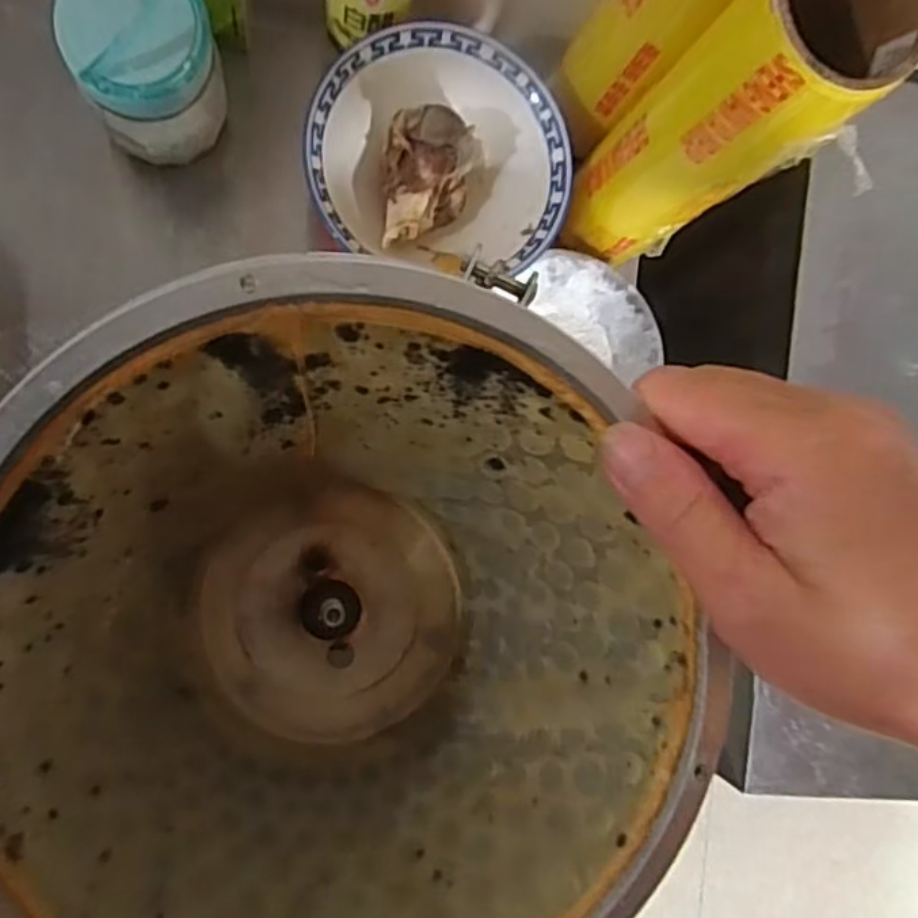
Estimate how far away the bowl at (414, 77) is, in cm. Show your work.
Opposite edges: (302, 148), (571, 148)
Physical size: about 20.1 cm
Apparent size = 571 - 302 = 269 px
Focal length: about 770 px
Distance = focal length * physical size / apparent size = 770 * 20.1 / 269 = 57.5 cm
